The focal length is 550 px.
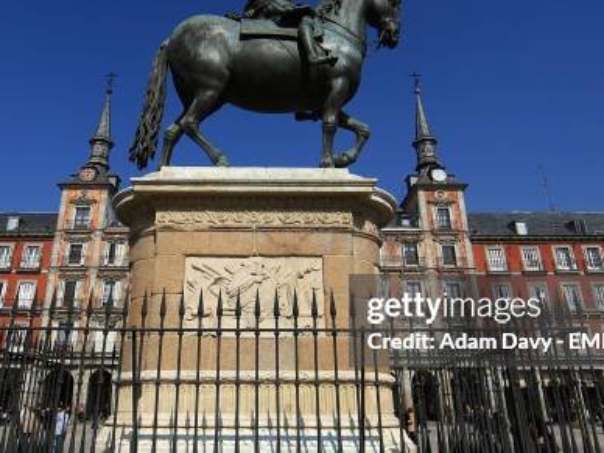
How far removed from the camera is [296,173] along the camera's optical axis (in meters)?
6.04

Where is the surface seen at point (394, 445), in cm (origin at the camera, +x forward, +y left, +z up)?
(513, -84, -200)

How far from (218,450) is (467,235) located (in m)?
49.3

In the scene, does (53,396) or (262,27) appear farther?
(262,27)

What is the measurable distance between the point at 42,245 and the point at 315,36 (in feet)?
162

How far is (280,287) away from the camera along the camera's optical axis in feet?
18.5

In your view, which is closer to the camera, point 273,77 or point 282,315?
point 282,315

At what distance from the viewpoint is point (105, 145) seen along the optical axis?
2058 inches

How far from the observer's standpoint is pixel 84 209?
4861cm

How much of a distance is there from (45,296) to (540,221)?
48738mm

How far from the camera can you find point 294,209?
591cm

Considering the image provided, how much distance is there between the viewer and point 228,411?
5182 mm

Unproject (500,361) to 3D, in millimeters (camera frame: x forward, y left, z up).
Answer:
(5155, -1797, -1229)

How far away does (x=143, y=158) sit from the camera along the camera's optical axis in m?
6.63

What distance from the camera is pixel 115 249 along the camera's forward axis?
47.3 m

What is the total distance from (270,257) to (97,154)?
50.1m

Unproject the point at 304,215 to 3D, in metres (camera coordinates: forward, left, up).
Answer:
(5.90, -0.02, 0.12)

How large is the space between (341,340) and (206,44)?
378cm

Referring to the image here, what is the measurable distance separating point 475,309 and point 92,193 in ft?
158

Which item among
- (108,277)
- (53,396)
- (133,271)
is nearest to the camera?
(53,396)

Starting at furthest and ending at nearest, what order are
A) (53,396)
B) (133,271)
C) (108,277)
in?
(108,277)
(133,271)
(53,396)

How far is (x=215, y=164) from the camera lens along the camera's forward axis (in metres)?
6.37

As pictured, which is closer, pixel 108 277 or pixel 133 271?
pixel 133 271
